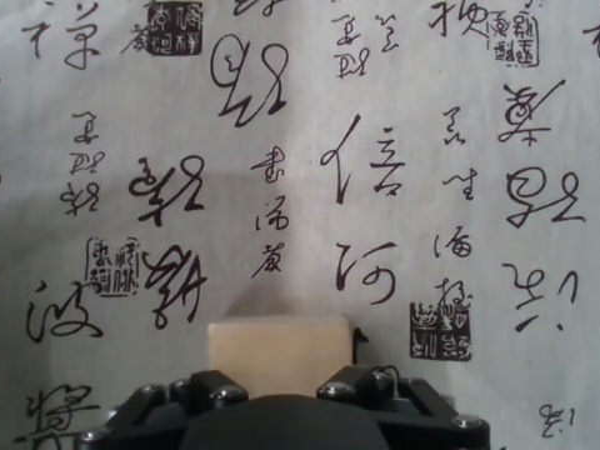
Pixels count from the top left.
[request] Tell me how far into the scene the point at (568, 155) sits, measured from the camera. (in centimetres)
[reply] I'd estimate 30.6 centimetres.
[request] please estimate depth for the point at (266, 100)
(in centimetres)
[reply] Looks like 30.5 centimetres.
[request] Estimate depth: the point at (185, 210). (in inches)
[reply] Depth: 11.8 inches.
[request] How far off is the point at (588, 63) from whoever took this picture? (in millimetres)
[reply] About 311 millimetres.
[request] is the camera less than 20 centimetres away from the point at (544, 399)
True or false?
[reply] false
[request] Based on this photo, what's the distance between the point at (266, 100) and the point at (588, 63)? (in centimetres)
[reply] It comes to 17.7 centimetres.
